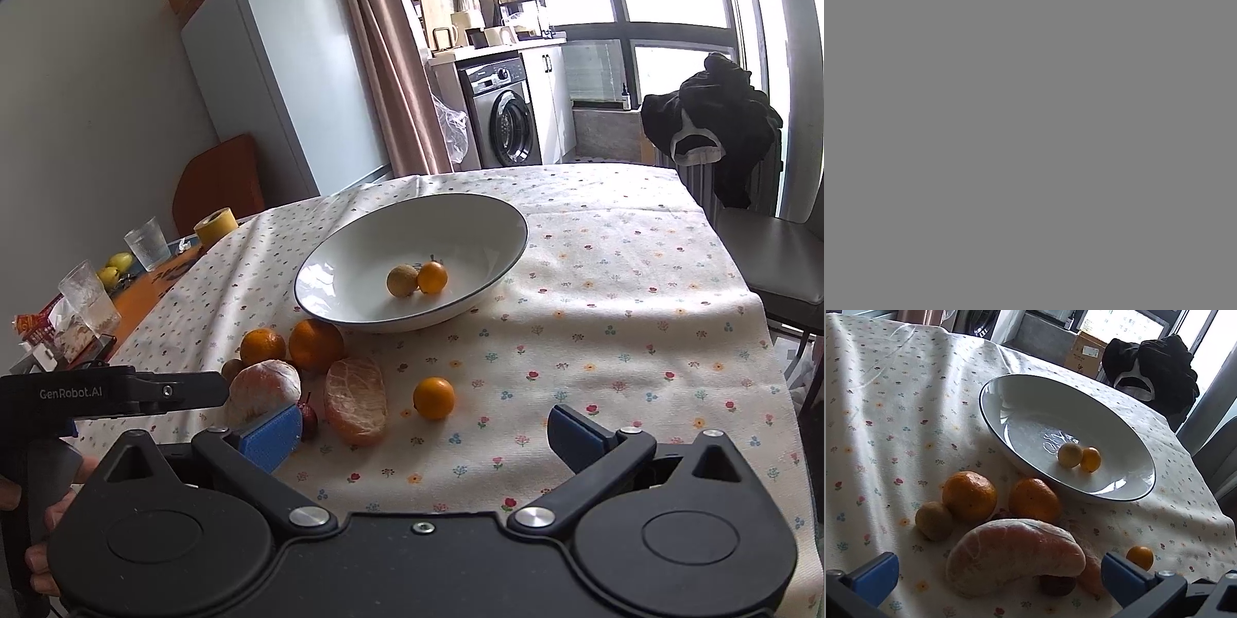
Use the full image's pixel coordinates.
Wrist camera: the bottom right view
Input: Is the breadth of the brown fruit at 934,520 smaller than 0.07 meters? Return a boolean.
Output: true
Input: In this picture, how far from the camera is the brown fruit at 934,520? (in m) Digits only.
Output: 0.203
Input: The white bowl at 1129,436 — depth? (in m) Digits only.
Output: 0.363
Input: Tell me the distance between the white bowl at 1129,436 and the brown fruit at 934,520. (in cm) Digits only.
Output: 27.6
